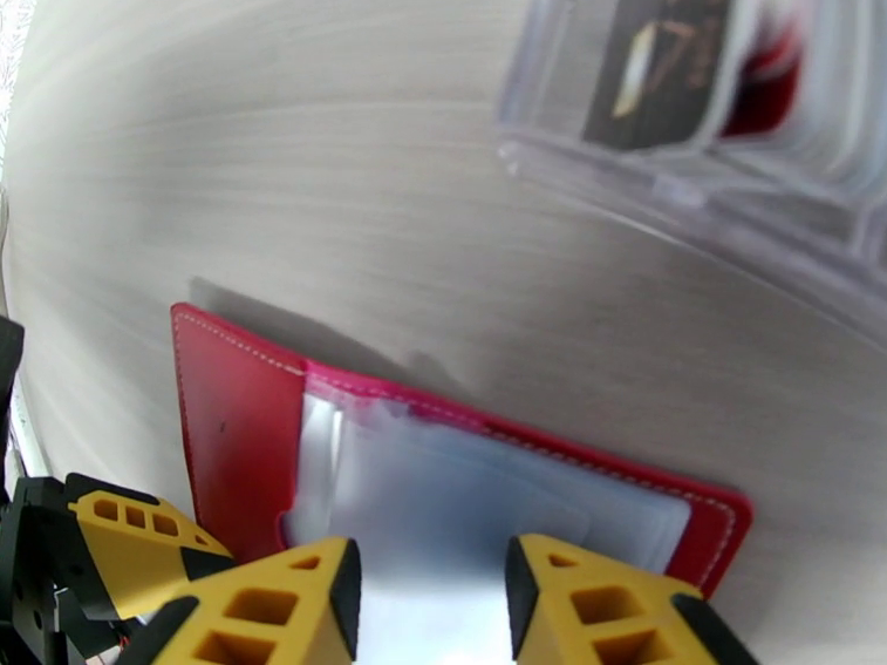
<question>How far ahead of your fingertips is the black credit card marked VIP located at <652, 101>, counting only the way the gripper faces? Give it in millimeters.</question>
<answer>About 25 mm, forward only.</answer>
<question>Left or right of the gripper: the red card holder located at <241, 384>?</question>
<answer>Left, as far as I can tell.</answer>
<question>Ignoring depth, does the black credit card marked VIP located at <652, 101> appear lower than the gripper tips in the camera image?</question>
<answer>No.</answer>
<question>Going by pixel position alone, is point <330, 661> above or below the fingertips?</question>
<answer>Point <330, 661> appears below the fingertips in the frame.</answer>
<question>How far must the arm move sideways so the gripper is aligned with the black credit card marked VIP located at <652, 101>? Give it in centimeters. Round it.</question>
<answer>Looks like 3 cm to the right.</answer>
